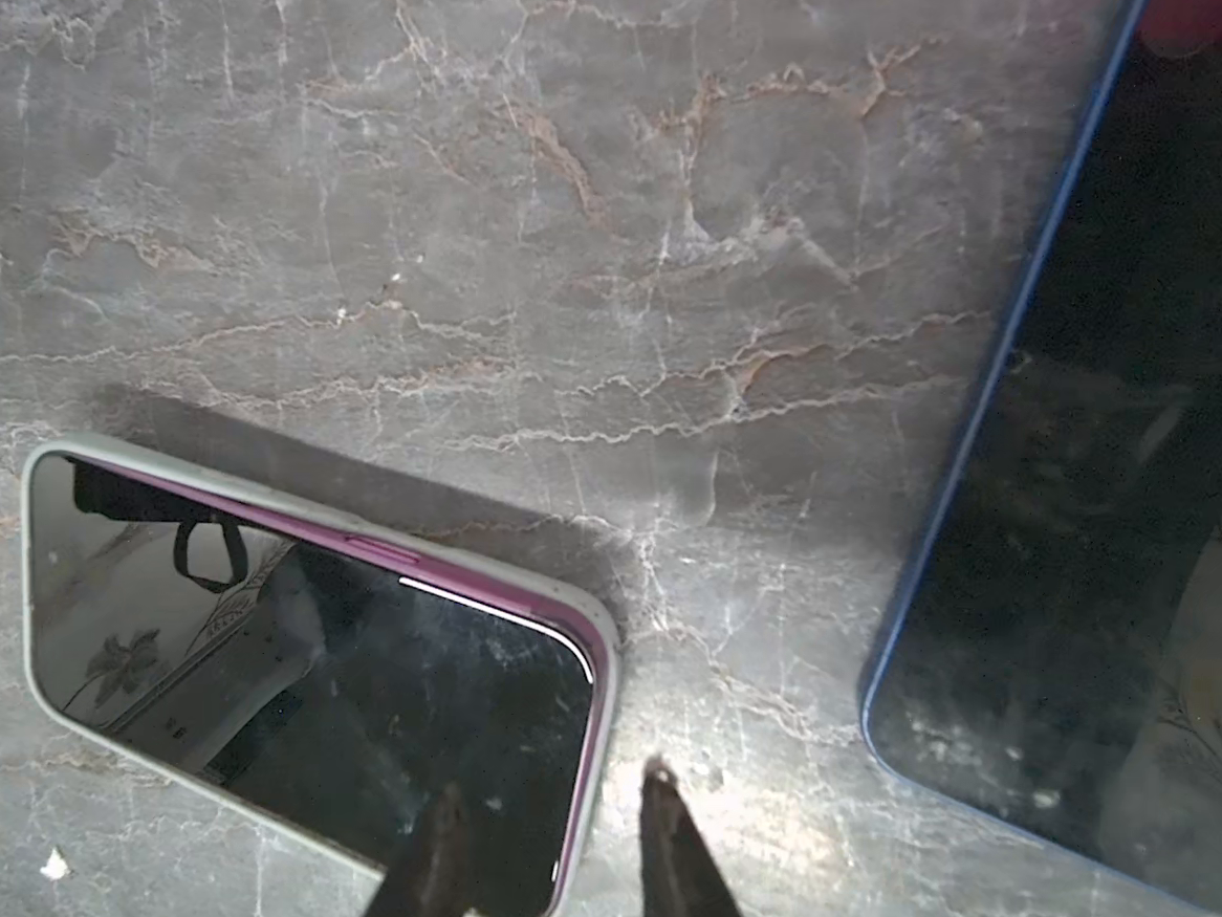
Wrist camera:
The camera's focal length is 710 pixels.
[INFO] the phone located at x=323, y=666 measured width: 7.6 centimetres
